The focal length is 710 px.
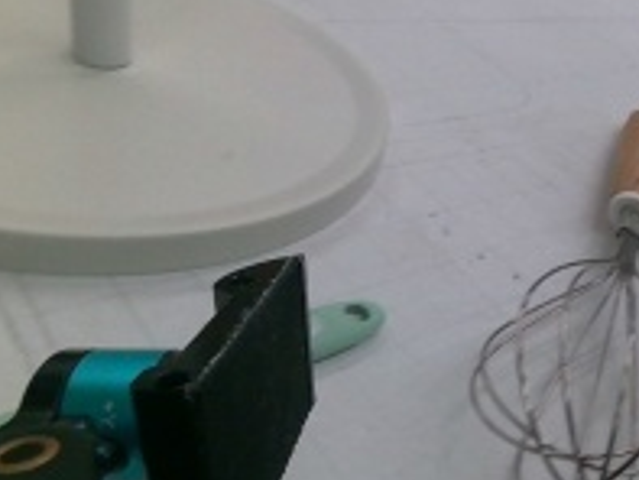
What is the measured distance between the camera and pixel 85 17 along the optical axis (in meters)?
0.259

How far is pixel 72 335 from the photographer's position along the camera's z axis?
0.605 feet

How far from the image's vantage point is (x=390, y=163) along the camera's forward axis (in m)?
0.277

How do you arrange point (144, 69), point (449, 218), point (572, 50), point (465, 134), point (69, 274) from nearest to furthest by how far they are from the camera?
point (69, 274)
point (449, 218)
point (144, 69)
point (465, 134)
point (572, 50)

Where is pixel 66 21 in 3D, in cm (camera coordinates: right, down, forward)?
(-9.2, -8.2, 29.3)

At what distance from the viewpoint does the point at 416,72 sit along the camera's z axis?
35.1cm

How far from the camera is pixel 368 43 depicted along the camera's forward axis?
367mm

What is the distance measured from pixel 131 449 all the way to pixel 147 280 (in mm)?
129

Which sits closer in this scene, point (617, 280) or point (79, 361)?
point (79, 361)

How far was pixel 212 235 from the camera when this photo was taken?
20.9cm

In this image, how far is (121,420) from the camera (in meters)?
0.078

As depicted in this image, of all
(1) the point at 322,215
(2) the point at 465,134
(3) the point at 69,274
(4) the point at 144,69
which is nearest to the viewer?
(3) the point at 69,274

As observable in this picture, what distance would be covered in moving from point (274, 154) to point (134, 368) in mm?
172

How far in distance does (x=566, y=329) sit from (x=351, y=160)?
0.313 feet

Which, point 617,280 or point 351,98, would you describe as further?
point 351,98

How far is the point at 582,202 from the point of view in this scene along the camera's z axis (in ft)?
0.923

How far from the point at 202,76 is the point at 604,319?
0.566 ft

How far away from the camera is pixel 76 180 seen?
0.709 ft

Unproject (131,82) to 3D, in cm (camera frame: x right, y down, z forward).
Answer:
(-6.3, -5.4, 26.6)

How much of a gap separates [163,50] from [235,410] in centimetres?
23.6

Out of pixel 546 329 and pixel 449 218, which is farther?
pixel 449 218

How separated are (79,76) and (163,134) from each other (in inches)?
1.64

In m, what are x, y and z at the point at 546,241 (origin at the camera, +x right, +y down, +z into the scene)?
(0.085, 0.000, 0.254)
